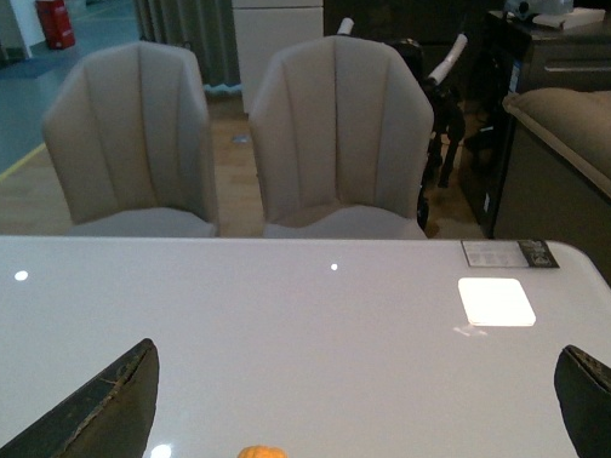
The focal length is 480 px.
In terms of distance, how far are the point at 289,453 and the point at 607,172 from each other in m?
1.101

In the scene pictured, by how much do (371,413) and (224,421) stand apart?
15.4cm

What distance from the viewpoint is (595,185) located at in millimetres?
1197

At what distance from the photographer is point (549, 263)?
0.724m

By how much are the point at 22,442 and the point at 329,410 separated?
1.539ft

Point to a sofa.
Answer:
(607, 161)

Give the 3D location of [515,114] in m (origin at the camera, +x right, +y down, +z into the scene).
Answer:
(0.722, -0.392, 1.651)

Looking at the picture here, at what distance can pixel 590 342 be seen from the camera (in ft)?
1.917

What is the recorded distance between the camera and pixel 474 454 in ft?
1.483

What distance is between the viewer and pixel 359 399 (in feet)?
1.697

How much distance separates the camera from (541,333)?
59.9cm

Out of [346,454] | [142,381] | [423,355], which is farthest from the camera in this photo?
[423,355]

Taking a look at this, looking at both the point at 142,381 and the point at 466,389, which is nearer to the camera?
the point at 142,381

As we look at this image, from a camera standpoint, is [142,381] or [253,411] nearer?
[142,381]

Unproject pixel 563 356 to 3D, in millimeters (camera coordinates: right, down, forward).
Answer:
(53, 26, 96)

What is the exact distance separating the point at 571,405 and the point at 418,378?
47.9 cm

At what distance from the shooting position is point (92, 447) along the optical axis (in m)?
0.074

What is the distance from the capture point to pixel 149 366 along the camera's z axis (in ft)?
0.309
